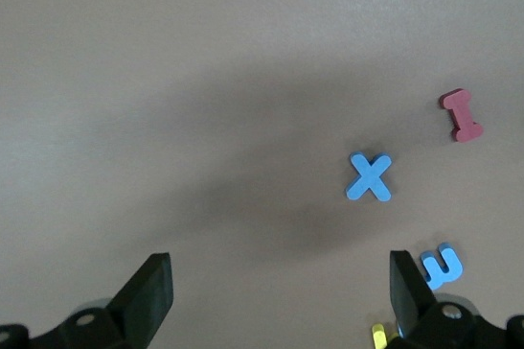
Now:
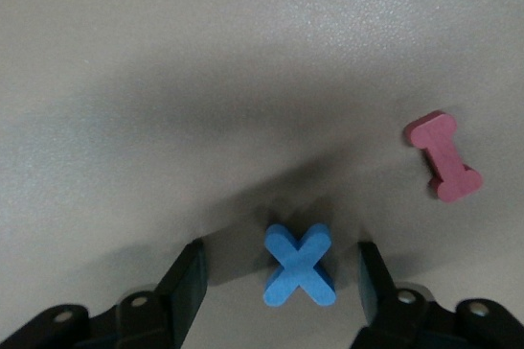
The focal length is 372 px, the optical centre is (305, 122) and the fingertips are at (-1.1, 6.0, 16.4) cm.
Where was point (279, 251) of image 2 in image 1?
[359, 165]
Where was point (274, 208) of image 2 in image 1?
[356, 140]
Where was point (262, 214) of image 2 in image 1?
[349, 143]
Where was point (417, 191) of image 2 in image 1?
[444, 135]
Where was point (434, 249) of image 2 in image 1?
[452, 172]
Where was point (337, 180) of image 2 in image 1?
[396, 126]
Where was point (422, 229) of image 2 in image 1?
[445, 159]
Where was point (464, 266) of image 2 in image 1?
[469, 184]
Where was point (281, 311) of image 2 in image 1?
[355, 205]
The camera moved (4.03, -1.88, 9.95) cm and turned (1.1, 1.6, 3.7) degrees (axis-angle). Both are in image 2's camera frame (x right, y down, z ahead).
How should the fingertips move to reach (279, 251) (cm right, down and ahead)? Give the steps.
Same point in image 1: (359, 165)
Lens distortion: small
Without the rotation = (359, 165) rotated by (-1.1, -1.6, -3.7) degrees = (351, 169)
Disparity in y = 169 - 251 = -82 px
Pixels from centre = 169 - 122 = 47 px
Depth = (focal length * move down - pixels from centre * move ahead) / disparity = (372 * (-1.88) - 47 * 9.95) / (-82) = (-699.36 - 467.65) / (-82) = -1167.01 / (-82) = 14.2 cm
Right of the camera = (x - centre x) * depth / focal length = (279 - 305) * 14.2 / 372 = -1.0 cm
Down from the camera = (y - centre y) * depth / focal length = (251 - 122) * 14.2 / 372 = 4.9 cm
Offset = (right, down, depth) - fingertips = (-1.0, 4.9, 14.2) - (-1.1, 6.0, 16.4) = (0.1, -1.1, -2.2) cm
Between the fingers? maybe
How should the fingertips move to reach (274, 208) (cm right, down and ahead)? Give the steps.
Same point in image 1: (356, 140)
Lens distortion: small
Without the rotation = (356, 140) rotated by (-1.1, -1.6, -3.7) degrees = (347, 144)
Disparity in x = 347 - 274 = 73 px
Pixels from centre = 347 - 305 = 42 px
Depth = (focal length * move right - pixels from centre * move ahead) / disparity = (372 * 4.03 - 42 * 9.95) / 73 = (1499.16 - 417.9) / 73 = 1081.26 / 73 = 14.8 cm
Right of the camera = (x - centre x) * depth / focal length = (274 - 305) * 14.8 / 372 = -1.2 cm
Down from the camera = (y - centre y) * depth / focal length = (208 - 122) * 14.8 / 372 = 3.4 cm
Offset = (right, down, depth) - fingertips = (-1.2, 3.4, 14.8) - (-1.1, 6.0, 16.4) = (-0.1, -2.6, -1.6) cm
Between the fingers? no
